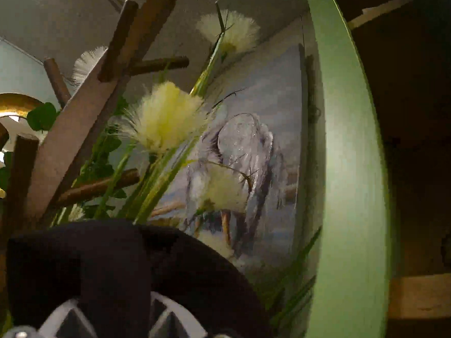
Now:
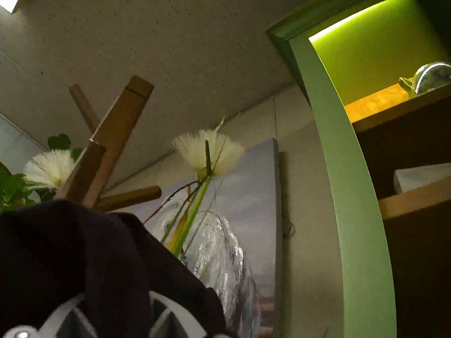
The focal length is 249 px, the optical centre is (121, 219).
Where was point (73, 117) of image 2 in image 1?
hidden
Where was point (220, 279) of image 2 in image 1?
[252, 161]
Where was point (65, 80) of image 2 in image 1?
[101, 19]
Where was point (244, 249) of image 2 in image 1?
[274, 132]
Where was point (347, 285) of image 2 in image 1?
[323, 63]
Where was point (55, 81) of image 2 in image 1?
[91, 22]
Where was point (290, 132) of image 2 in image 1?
[315, 40]
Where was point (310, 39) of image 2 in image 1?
out of view
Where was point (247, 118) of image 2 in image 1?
[278, 36]
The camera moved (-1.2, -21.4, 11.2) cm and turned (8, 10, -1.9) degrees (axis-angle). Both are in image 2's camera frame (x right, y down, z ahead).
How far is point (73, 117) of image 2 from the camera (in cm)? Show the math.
In image 1: hidden, so can't triangulate
Estimated depth ≈ 153.0 cm
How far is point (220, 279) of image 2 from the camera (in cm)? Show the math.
In image 1: (252, 161)
Lens distortion: too large to triangulate
Estimated depth ≈ 64.8 cm
